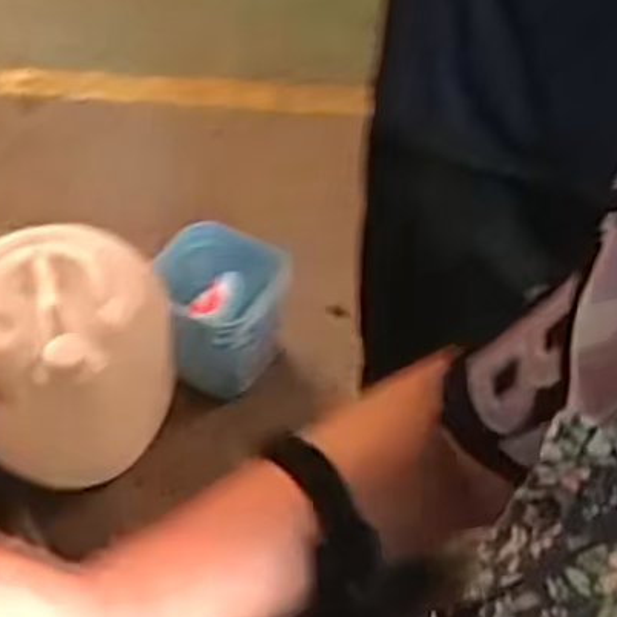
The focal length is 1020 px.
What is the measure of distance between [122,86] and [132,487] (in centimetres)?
113.4

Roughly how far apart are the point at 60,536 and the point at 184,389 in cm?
32.5

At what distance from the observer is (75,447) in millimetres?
1581

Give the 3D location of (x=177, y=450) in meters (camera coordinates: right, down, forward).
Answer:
(-0.221, 0.239, 1.696)

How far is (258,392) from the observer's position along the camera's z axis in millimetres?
1861

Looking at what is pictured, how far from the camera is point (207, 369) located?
1727mm

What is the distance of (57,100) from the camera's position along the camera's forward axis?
2326 mm

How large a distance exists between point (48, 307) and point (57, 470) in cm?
29.0

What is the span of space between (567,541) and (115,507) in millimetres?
1424

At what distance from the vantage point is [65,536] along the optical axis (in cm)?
159.4

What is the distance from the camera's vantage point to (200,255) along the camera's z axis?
1767 millimetres

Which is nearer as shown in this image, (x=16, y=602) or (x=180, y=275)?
(x=16, y=602)

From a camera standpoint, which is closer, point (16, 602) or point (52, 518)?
point (16, 602)

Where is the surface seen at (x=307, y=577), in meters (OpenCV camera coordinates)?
(0.000, 0.121, 0.450)

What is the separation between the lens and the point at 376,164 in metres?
1.032

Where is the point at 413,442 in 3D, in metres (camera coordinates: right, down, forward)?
(0.050, 0.064, 0.488)

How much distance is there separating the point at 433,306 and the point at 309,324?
697 mm

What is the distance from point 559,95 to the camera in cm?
100.9

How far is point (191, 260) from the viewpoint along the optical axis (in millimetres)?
1753

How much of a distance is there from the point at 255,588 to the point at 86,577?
7.6 cm

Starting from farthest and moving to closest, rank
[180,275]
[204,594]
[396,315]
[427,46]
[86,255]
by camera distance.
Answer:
[180,275] > [86,255] > [396,315] > [427,46] > [204,594]

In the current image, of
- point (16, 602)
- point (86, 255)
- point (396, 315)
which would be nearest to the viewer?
point (16, 602)

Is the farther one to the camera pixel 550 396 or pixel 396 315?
pixel 396 315
